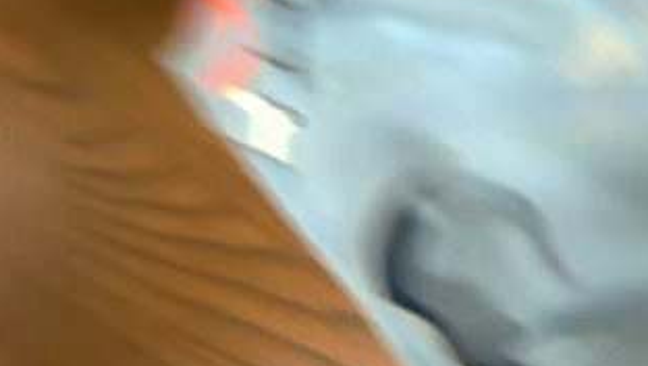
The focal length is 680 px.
Input: For this photo, is the spot at x=516, y=13 or the spot at x=298, y=348 closer to the camera? Reply in plain English.
Output: Out of the spot at x=516, y=13 and the spot at x=298, y=348, closest to the camera is the spot at x=516, y=13.
Input: For this photo, is the spot at x=185, y=171 or the spot at x=495, y=308 closer to the camera? Reply in plain English.
Output: Out of the spot at x=185, y=171 and the spot at x=495, y=308, closest to the camera is the spot at x=495, y=308.
Input: For this photo, is the spot at x=77, y=57 or the spot at x=634, y=121 closer to the camera? Reply in plain English.
Output: Out of the spot at x=77, y=57 and the spot at x=634, y=121, closest to the camera is the spot at x=634, y=121.
Input: Give the 3D distance separating the spot at x=185, y=171 and the spot at x=495, y=308. No need to be exact. Reply in plain English.
Output: The 3D distance between the spot at x=185, y=171 and the spot at x=495, y=308 comes to 0.14 m.
Input: dist the spot at x=516, y=13 to the spot at x=503, y=323? No need to be exact. Reply in plain English.
Output: The segment joining the spot at x=516, y=13 and the spot at x=503, y=323 has a length of 0.10 m.
Input: Depth estimate for the spot at x=503, y=323, please. No need to be exact. Reply in plain English.
Output: The camera sees the spot at x=503, y=323 at a depth of 0.21 m.
